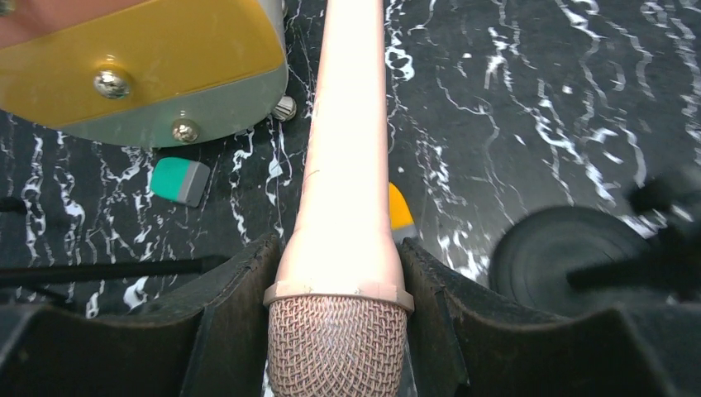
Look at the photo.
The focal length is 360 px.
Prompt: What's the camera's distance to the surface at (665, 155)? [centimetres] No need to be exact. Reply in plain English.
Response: It's about 27 cm away.

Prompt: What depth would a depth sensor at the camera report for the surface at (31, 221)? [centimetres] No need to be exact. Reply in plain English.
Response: Its depth is about 41 cm.

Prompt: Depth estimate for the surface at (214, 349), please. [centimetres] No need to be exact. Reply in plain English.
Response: Maybe 8 cm.

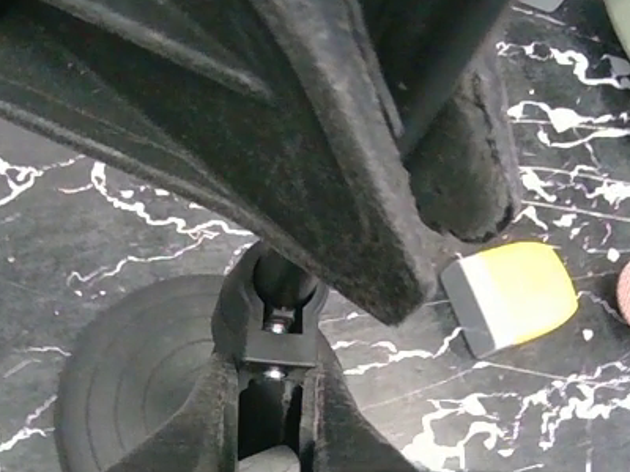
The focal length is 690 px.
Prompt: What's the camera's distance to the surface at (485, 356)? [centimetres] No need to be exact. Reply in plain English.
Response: It's about 30 cm away.

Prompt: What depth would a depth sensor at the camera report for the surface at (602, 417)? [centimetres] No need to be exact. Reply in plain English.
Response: Its depth is about 31 cm.

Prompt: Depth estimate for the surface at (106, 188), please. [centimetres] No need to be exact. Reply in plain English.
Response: Maybe 29 cm.

